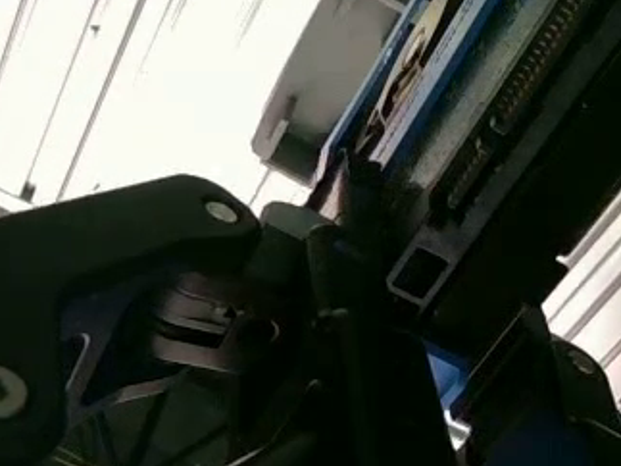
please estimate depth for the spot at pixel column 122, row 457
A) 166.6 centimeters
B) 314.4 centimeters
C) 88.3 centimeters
A

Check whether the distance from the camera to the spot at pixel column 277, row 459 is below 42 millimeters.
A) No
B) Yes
A

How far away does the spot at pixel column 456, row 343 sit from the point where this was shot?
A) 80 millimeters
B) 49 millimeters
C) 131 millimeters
C

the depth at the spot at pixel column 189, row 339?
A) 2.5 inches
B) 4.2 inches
B

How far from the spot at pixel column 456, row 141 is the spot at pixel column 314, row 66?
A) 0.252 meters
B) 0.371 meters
B

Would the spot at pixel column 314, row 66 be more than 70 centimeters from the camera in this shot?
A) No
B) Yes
A

